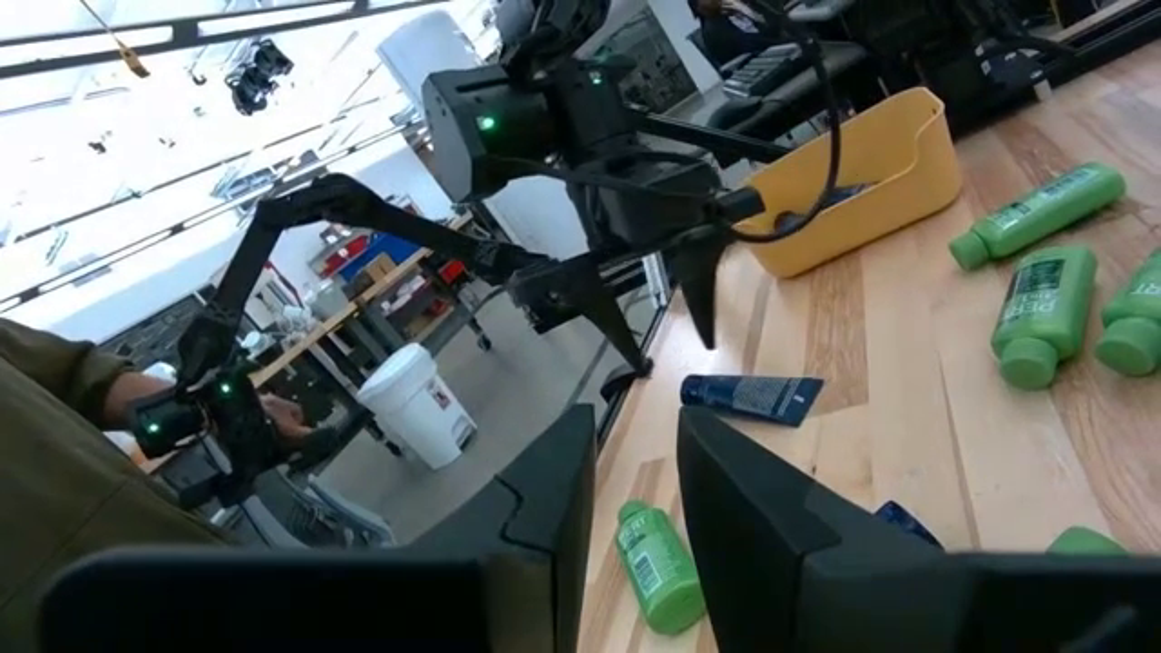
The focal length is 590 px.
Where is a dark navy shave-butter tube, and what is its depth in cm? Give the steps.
Location: (768, 398)
Opposite edges: (680, 398), (813, 402)
Apparent size = sqrt((813 - 680)^2 + (402 - 398)^2) = 133 px
True size: about 10.2 cm
Distance = focal length * true size / apparent size = 590 * 10.2 / 133 = 45.2 cm
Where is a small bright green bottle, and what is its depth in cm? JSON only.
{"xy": [1131, 316], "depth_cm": 27.6}
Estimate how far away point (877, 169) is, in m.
0.616
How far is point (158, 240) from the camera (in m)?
3.917
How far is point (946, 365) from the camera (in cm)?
35.4
